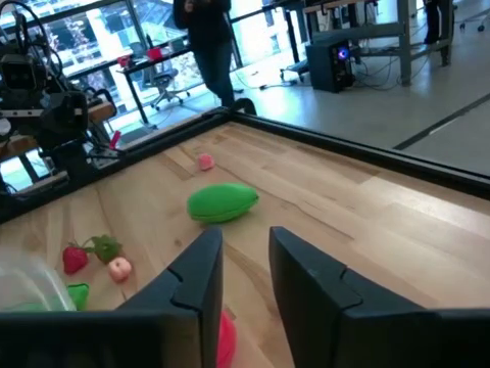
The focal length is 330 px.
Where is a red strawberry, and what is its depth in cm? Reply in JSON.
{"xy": [75, 255], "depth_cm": 44.9}
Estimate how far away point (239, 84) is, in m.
4.624
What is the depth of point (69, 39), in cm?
383.7
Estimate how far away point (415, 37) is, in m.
3.539
